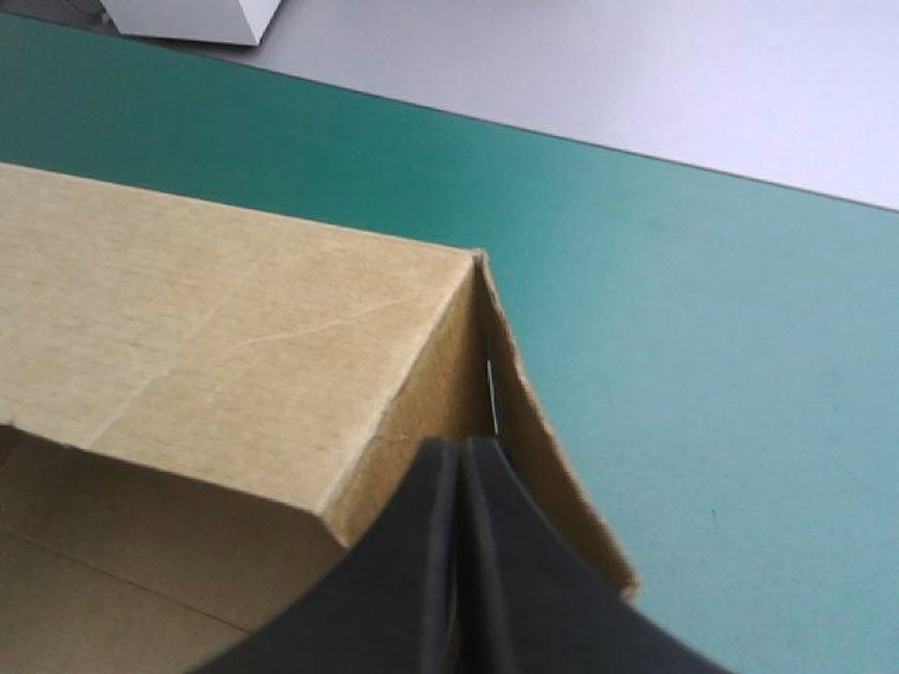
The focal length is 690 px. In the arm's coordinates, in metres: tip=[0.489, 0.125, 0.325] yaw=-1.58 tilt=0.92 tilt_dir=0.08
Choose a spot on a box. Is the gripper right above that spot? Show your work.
Box: at (226, 378)
Going straight down, the gripper lands at: (499, 644)
Error right in the picture: about -0.054 m
Error up in the picture: about 0.032 m
Picture right, in the arm's axes = (cos(yaw), sin(yaw)) = (cos(-1.58), sin(-1.58)) = (-0.009, -1.000)
Picture up, in the arm's axes = (-sin(yaw), cos(yaw)) = (1.000, -0.009)
Move = error right * picture right + error up * picture up = -0.054 * (-0.009, -1.000) + 0.032 * (1.000, -0.009) = (0.032, 0.054) m
New position = tip + move = (0.489, 0.125) + (0.032, 0.054) = (0.521, 0.179) m
Distance to move = sqrt(0.032^2 + 0.054^2) = 0.063 m
Lined up (within 0.02 m)? 0.063 >= 0.02, so no
